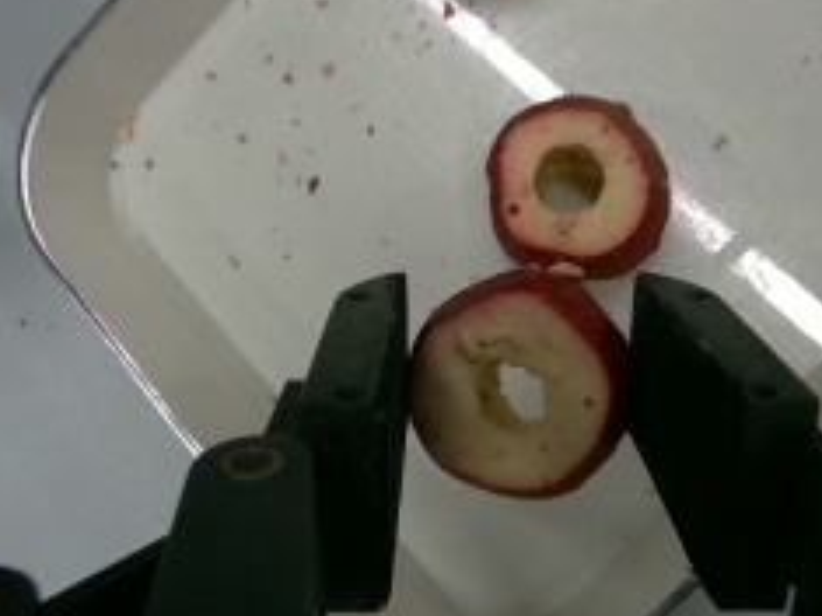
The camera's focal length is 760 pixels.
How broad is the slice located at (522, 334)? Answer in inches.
Around 0.9 inches.
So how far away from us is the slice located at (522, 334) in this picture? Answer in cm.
Around 8.3 centimeters.
